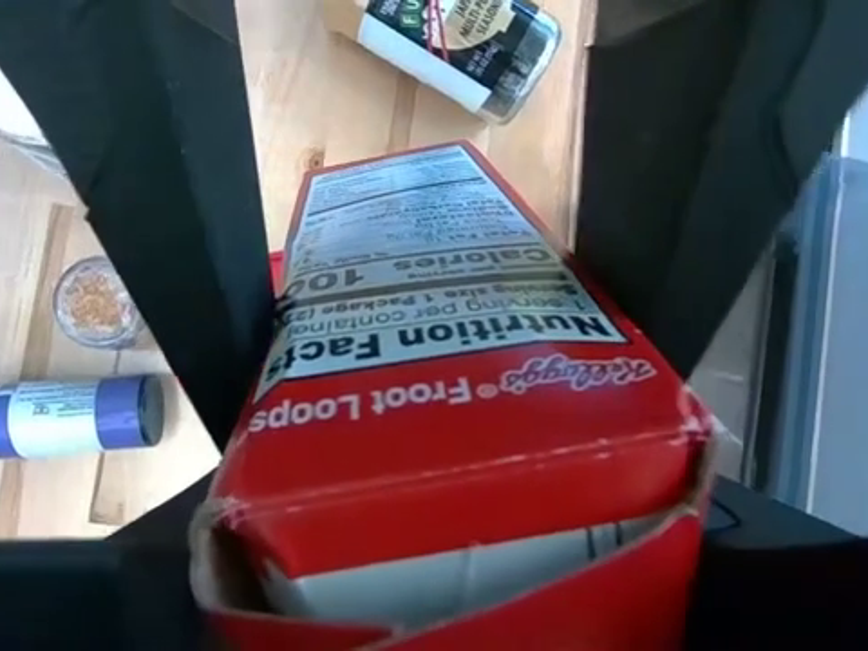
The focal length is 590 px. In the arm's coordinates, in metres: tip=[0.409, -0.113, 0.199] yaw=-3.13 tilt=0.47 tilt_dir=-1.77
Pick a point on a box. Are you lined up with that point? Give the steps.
Box: pixel (458, 498)
Going straight down, the gripper lands at: (372, 397)
Error right in the image ~ -0.012 m, ignoring height (the point only appears right of the landing spot because of the viewpoint)
Error up in the image ~ -0.001 m
Image right, in the arm's axes = (cos(yaw), sin(yaw)) = (cos(-3.13), sin(-3.13)) = (-1.000, -0.012)
Image up, in the arm's axes = (-sin(yaw), cos(yaw)) = (0.012, -1.000)
Move = error right * image right + error up * image up = -0.012 * (-1.000, -0.012) + (-0.001) * (0.012, -1.000) = (0.012, 0.001) m
Goal = tip + move = (0.409, -0.113) + (0.012, 0.001) = (0.421, -0.112) m
Length of the move = sqrt(0.012**2 + 0.001**2) = 0.012 m
Lined up (within 0.02 m)? 0.012 < 0.02, so yes
